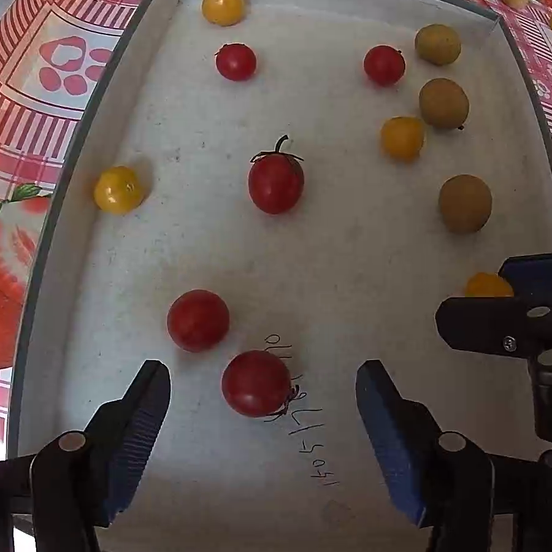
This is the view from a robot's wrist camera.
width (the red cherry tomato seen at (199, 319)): 2 centimetres
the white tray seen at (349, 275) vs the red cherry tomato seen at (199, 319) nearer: the red cherry tomato
